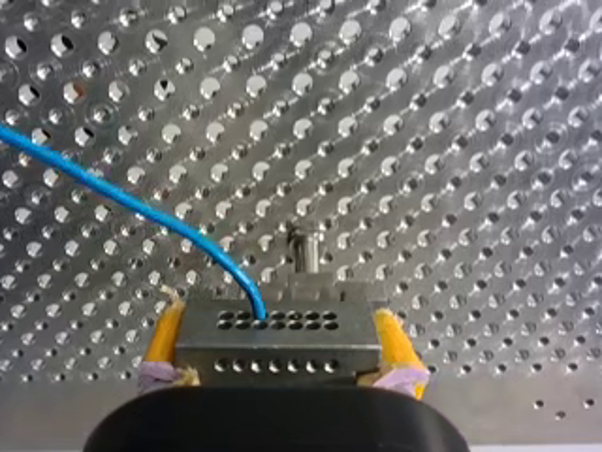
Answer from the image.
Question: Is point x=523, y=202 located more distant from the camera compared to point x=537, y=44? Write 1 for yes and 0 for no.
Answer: 1

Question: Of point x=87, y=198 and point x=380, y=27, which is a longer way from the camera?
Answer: Of point x=87, y=198 and point x=380, y=27, the more remote from the camera is point x=87, y=198.

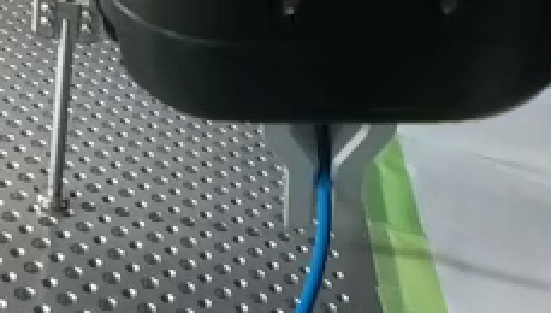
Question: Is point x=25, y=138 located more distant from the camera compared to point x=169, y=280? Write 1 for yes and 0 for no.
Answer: 1

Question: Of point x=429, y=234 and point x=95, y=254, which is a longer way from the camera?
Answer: Of point x=429, y=234 and point x=95, y=254, the more remote from the camera is point x=429, y=234.

